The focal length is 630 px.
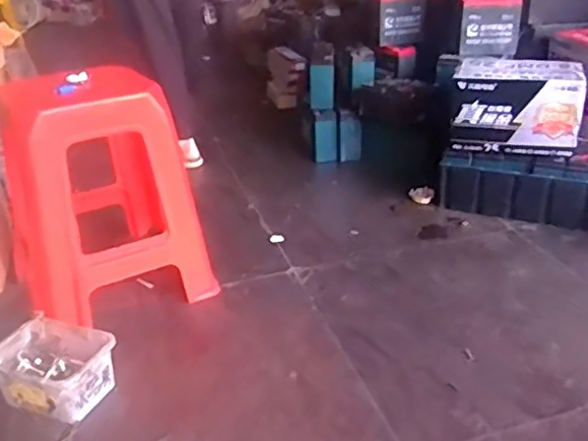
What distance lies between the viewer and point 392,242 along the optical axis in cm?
158.0

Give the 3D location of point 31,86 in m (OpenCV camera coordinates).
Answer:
(-0.532, -0.271, 1.285)

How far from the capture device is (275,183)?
191.3cm

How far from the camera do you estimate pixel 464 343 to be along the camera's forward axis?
1.201 metres

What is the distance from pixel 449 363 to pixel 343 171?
3.036 ft

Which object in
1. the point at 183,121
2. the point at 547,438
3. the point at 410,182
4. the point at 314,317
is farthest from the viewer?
the point at 183,121

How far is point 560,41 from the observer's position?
197.0 cm

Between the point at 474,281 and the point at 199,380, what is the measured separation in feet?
2.143

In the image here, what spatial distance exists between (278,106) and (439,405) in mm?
1797

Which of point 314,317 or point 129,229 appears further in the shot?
point 129,229

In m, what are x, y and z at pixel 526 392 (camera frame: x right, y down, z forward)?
(0.396, 0.293, 1.073)

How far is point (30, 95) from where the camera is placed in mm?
1277

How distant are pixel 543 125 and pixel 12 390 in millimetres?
1315

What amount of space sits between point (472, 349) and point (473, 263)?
13.07 inches

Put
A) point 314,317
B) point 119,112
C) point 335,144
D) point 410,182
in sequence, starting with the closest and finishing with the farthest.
point 119,112
point 314,317
point 410,182
point 335,144

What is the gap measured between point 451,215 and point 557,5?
0.891 meters

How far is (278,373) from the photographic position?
45.12 inches

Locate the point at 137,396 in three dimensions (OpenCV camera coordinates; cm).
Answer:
(-27.1, 30.5, 109.7)

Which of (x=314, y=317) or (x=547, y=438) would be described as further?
(x=314, y=317)

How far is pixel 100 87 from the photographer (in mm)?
1271

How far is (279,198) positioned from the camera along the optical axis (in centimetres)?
181.9

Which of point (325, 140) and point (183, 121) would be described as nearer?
point (325, 140)

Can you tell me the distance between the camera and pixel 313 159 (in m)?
2.098
